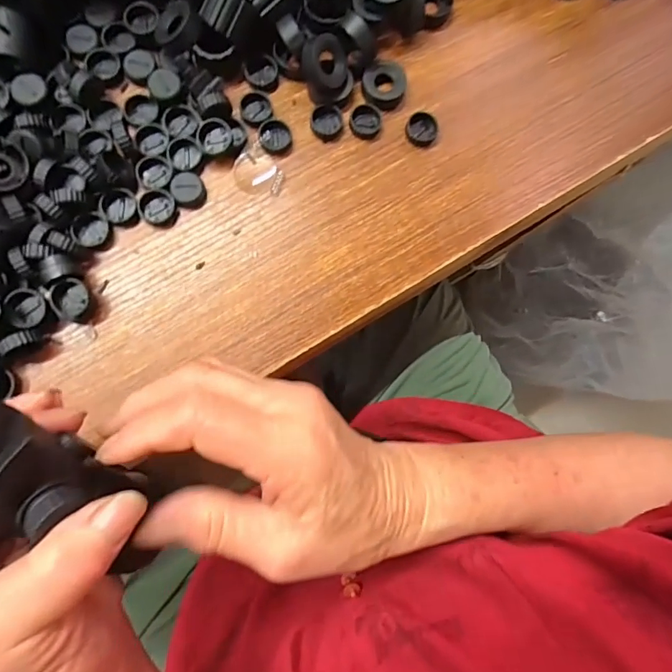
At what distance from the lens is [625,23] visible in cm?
34.6

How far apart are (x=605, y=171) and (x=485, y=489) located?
12.80 inches

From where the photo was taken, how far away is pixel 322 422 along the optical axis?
194 mm

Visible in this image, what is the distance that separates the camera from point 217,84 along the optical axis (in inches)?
11.41

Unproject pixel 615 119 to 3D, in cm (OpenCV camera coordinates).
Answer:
(20.5, -15.9, 33.3)

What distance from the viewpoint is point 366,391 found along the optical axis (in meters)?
0.414

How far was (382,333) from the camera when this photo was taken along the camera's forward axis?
0.401 m

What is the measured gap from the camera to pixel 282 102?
308mm

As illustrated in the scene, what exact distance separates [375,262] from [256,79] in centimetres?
14.8

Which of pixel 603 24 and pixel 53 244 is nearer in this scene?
pixel 53 244

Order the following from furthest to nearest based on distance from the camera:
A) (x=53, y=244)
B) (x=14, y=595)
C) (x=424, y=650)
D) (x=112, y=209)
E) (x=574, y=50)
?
(x=574, y=50) → (x=112, y=209) → (x=53, y=244) → (x=424, y=650) → (x=14, y=595)

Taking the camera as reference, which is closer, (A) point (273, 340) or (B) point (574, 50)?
(A) point (273, 340)

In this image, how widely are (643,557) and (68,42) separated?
434 millimetres

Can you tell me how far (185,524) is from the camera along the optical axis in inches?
7.13

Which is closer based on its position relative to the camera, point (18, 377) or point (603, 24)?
point (18, 377)

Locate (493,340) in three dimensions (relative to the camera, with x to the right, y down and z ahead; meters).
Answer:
(0.299, 0.009, 0.859)

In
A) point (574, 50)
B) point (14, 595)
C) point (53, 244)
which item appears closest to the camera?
point (14, 595)

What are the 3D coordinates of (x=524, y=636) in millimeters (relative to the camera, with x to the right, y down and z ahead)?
(83, 132, 199)

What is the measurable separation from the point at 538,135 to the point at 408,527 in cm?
28.3

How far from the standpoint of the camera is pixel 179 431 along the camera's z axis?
168mm

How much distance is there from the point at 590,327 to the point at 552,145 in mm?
435

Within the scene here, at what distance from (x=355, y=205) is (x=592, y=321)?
514mm

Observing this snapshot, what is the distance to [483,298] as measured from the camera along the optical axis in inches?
32.52
